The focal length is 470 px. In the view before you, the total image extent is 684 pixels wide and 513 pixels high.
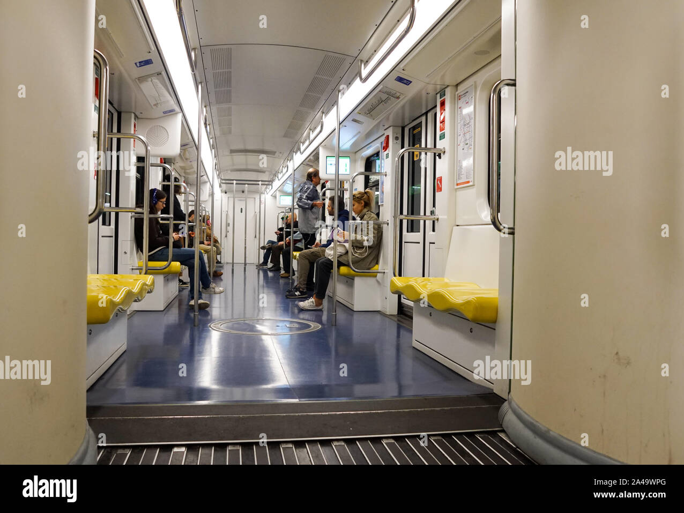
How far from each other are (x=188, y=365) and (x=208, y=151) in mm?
6473

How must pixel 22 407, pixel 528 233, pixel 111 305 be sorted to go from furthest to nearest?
pixel 111 305 → pixel 528 233 → pixel 22 407

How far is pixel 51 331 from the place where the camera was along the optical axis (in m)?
1.29

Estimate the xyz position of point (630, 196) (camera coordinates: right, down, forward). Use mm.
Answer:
(898, -185, 1450)

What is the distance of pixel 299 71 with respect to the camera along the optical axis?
492cm

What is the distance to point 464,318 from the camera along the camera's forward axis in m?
2.84

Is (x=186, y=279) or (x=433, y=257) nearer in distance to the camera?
(x=433, y=257)

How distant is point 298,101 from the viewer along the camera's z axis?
591cm

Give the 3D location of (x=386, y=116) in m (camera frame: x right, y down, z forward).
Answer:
(0.49, -1.55, 5.16)

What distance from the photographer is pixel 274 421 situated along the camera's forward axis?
2001mm

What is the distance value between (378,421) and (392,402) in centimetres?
25

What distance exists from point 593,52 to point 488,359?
165 centimetres

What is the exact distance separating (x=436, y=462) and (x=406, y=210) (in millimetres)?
4166

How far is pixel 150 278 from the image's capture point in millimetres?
3364

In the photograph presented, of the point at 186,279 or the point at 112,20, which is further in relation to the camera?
the point at 186,279

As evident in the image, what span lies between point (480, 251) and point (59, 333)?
9.56 ft

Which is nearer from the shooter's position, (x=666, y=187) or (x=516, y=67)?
(x=666, y=187)

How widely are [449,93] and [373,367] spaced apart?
2.61m

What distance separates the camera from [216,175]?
11679 millimetres

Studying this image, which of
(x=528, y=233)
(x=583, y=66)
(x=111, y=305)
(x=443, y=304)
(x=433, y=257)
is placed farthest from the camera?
(x=433, y=257)

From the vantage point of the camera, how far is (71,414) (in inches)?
55.4

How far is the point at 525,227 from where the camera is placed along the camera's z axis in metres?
1.91

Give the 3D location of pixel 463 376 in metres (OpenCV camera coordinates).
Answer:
(0.74, 0.72, 2.83)
